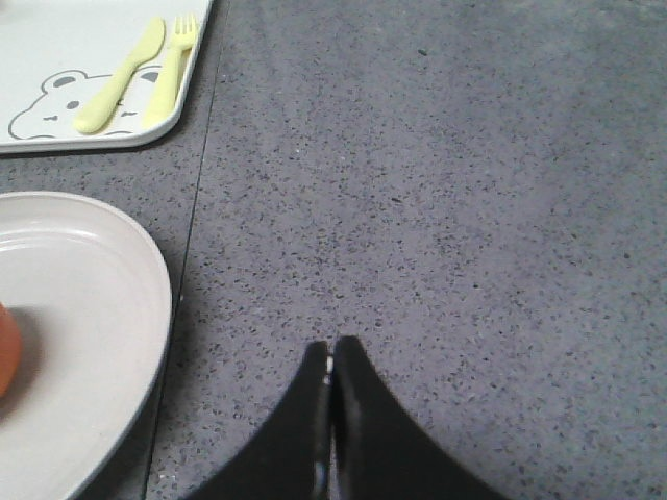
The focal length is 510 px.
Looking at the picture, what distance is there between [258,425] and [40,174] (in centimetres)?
23.8

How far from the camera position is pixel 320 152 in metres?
0.347

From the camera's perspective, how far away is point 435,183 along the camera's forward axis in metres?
0.321

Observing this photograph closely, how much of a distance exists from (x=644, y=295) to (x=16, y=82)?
0.467m

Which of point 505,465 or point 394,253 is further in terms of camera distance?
point 394,253

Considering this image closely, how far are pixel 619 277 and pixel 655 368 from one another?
0.051 m

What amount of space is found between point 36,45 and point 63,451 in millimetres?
382

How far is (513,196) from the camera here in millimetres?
310

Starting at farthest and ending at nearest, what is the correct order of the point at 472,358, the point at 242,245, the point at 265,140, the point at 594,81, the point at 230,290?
the point at 594,81, the point at 265,140, the point at 242,245, the point at 230,290, the point at 472,358

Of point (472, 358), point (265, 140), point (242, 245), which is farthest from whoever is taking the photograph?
point (265, 140)

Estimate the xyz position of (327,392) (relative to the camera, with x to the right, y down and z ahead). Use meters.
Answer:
(0.000, 0.027, 0.089)

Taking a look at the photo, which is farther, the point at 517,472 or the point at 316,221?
the point at 316,221

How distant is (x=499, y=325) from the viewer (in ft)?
0.825

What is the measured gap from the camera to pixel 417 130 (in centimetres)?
35.7

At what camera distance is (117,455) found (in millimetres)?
220

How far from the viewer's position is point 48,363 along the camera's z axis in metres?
0.250

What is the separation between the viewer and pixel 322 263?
28.3cm

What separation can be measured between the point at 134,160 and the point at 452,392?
9.98 inches

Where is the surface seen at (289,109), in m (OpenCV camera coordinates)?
(-0.031, -0.095, 0.382)

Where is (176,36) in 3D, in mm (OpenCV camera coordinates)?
(-132, -173, 444)

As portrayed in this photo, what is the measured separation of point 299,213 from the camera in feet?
1.015

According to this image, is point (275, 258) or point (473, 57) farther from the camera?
point (473, 57)
